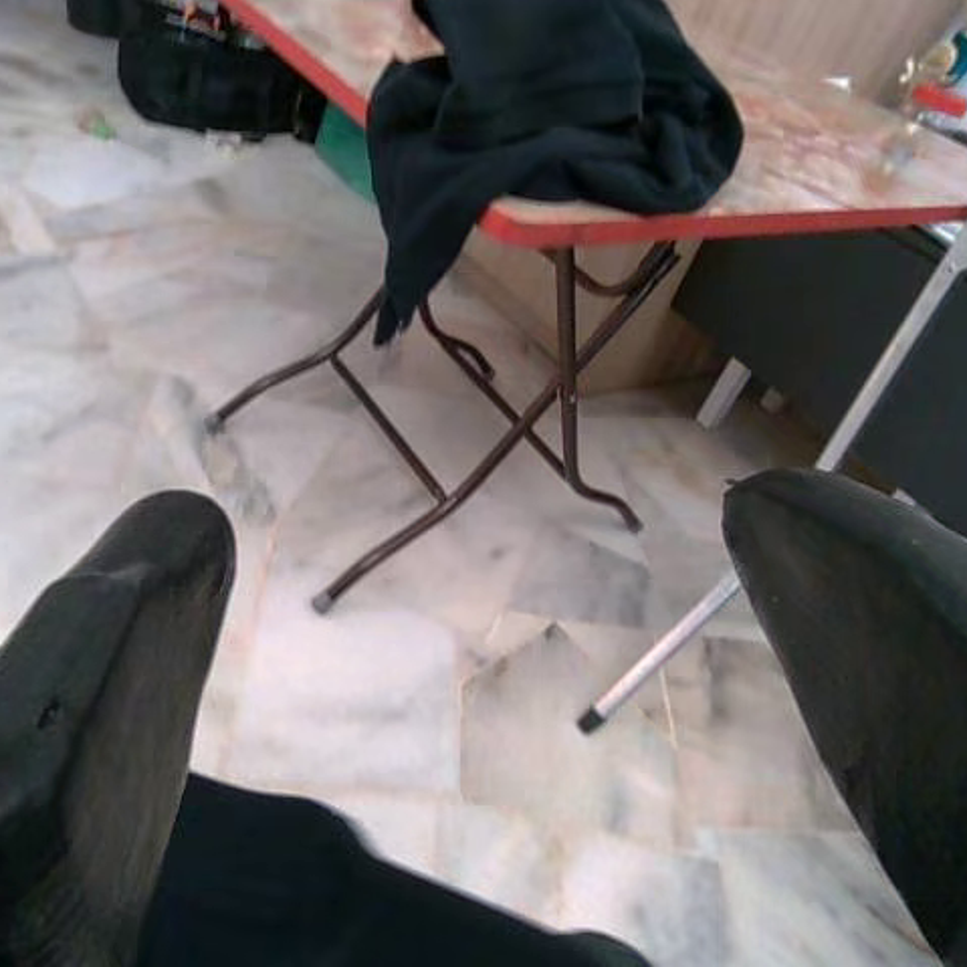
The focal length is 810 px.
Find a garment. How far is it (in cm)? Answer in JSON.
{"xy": [554, 97], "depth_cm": 56.1}
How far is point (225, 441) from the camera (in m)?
1.298
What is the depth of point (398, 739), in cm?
99.4
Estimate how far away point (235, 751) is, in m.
0.941
